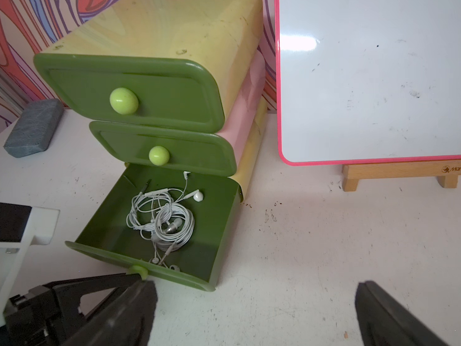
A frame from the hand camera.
The off-center distance of the wooden easel from the gripper centerline is 276 mm right.
The up/down offset of the pink-rimmed whiteboard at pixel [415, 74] from the tool axis, in the gripper's own frame, is 75 mm up.
Ignoring sideways offset, the wooden easel is ahead of the fingertips along the gripper's pointing direction by 210 mm.
For the fingers to line up with the pink-rimmed whiteboard, the hand should shift 204 mm right.
Right now, the bottom drawer at pixel [109, 241] is 329 mm from the gripper tips.
Projected onto the approach axis, the distance from the fingertips to the pink-rimmed whiteboard comes to 240 mm.
